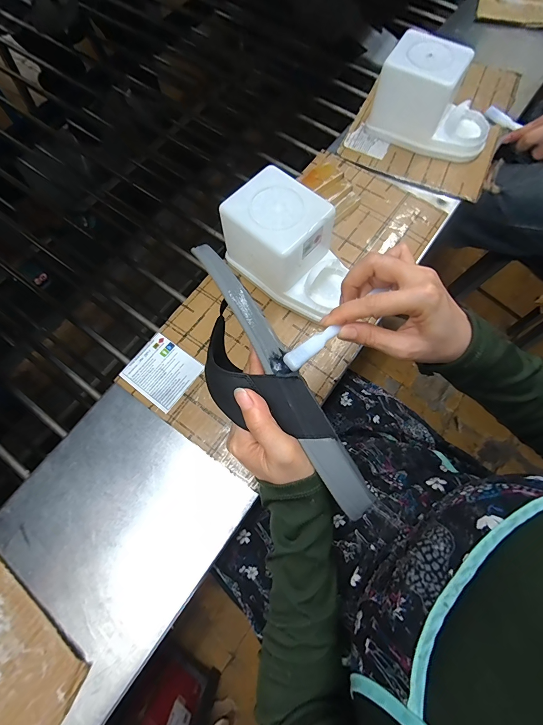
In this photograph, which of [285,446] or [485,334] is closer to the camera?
[285,446]

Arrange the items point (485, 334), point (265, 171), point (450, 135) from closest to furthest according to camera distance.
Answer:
point (485, 334) < point (265, 171) < point (450, 135)

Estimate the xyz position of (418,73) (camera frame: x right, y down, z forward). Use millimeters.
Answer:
(213, -418, 476)

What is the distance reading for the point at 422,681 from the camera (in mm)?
176

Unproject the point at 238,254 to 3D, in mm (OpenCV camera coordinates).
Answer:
(-44, -146, 444)

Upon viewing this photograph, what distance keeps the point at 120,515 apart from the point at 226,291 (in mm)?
297

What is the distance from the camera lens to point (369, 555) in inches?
13.33

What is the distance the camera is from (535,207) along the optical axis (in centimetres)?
65.7

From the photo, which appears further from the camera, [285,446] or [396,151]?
[396,151]

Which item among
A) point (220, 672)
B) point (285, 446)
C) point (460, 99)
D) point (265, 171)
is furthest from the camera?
point (220, 672)

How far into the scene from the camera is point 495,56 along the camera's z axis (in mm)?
713

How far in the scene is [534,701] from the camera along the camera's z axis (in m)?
0.140

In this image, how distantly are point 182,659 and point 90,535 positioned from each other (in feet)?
2.678

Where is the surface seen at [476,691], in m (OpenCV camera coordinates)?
(0.098, 0.156, 0.156)

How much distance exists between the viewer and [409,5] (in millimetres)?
801

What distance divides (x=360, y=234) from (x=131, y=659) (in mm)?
588

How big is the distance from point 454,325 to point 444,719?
0.229 meters

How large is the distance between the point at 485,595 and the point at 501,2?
1.088 meters

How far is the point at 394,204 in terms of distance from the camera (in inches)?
20.29

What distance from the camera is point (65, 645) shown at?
335mm

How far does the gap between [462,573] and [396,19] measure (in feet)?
3.813

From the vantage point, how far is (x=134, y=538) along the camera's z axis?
36.8 cm

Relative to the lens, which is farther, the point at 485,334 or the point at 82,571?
the point at 82,571
